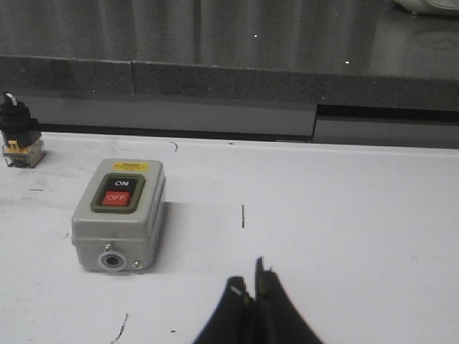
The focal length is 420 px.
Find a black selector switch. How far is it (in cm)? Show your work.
Location: (19, 133)
Endpoints: (18, 101), (25, 166)
Apparent size = sqrt((25 - 18)^2 + (166 - 101)^2) = 65 px
Actual size ≈ 6.8 cm
Distance from the camera = focal length * actual size / apparent size = 420 * 6.8 / 65 = 43.9 cm
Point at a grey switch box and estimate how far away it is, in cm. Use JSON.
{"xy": [120, 215], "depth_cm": 30.7}
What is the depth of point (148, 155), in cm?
49.0
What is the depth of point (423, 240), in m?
0.39
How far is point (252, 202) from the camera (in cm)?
42.2
